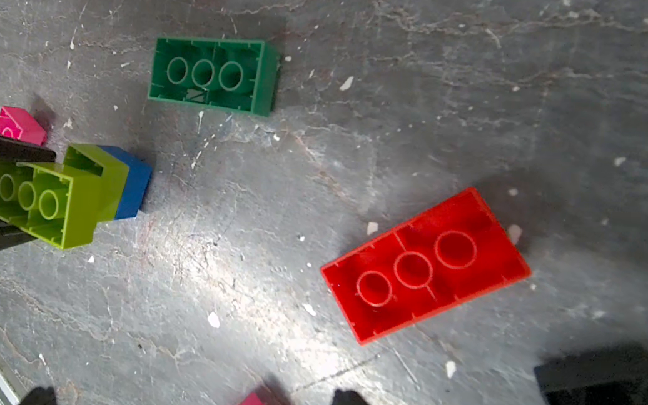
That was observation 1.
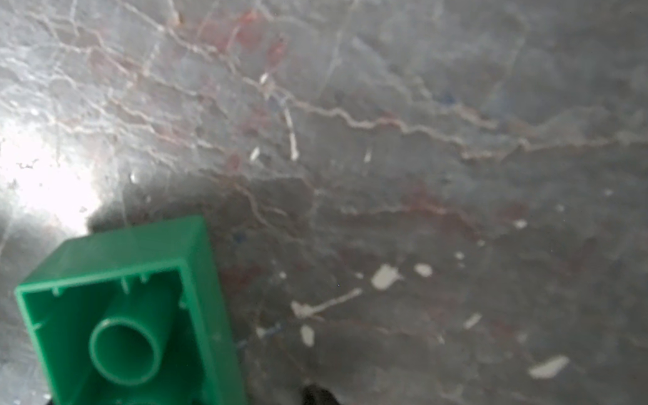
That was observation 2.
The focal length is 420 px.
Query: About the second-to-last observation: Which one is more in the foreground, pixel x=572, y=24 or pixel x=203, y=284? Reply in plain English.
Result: It looks like pixel x=572, y=24 is nearer.
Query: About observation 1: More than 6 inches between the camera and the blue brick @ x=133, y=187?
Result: yep
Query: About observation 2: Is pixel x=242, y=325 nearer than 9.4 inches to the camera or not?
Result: yep
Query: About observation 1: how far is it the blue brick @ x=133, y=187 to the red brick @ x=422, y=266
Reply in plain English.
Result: About 6.0 inches apart.
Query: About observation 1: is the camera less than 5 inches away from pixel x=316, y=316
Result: nope
